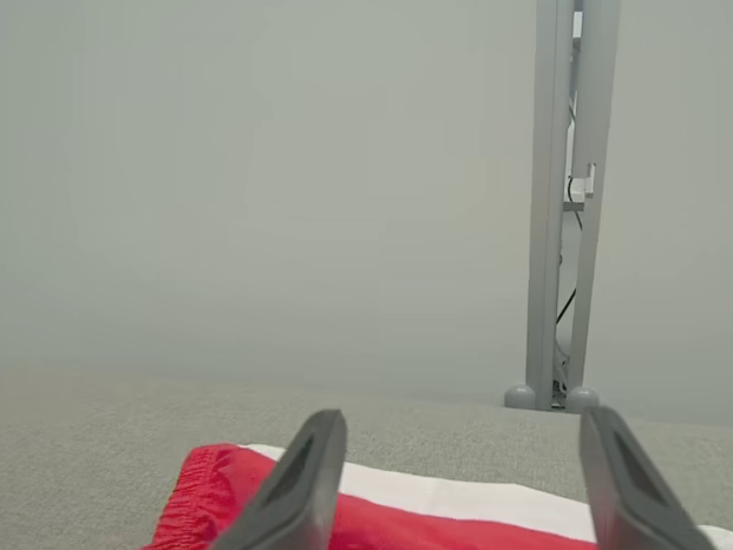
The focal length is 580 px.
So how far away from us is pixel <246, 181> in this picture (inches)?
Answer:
Approx. 28.5 inches
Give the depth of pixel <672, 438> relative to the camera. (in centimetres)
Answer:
Approx. 35.1 centimetres
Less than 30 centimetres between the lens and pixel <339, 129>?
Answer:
No
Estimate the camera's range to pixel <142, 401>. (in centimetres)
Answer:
Approx. 46.4 centimetres
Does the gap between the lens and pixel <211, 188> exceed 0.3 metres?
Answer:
Yes
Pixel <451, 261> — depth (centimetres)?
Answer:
Approx. 67.6 centimetres
